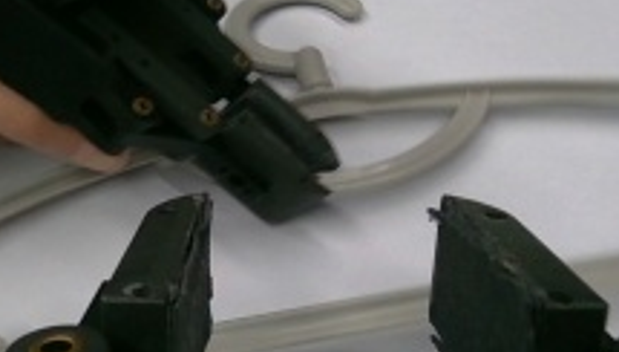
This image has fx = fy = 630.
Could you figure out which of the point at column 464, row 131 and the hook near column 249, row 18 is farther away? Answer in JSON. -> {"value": "hook near column 249, row 18"}
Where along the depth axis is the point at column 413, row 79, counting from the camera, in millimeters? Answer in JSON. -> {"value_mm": 264}
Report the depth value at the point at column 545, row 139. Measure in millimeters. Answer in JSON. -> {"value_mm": 240}
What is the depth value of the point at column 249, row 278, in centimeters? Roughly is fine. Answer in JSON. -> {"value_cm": 20}
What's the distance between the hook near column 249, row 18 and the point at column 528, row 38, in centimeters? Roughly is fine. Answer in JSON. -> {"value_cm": 12}
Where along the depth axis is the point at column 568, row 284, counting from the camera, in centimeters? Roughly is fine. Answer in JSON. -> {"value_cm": 8}
